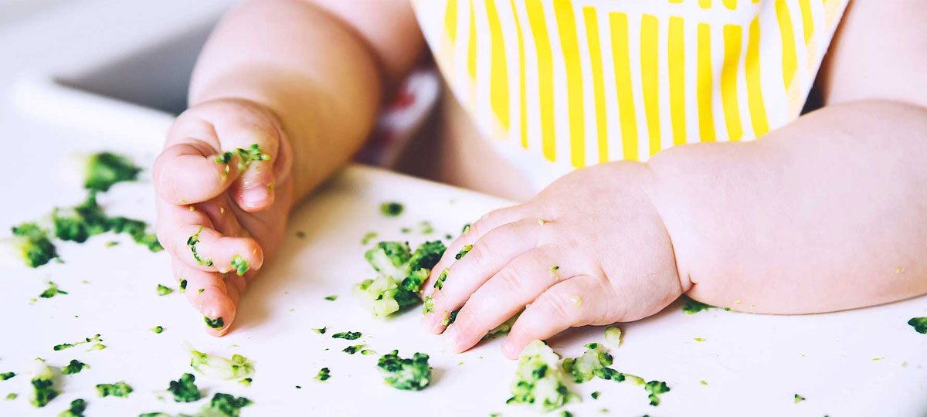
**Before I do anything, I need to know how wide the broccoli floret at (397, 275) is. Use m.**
My estimate is 0.026 meters.

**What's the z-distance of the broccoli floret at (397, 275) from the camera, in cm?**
I'd say 49.7 centimeters.

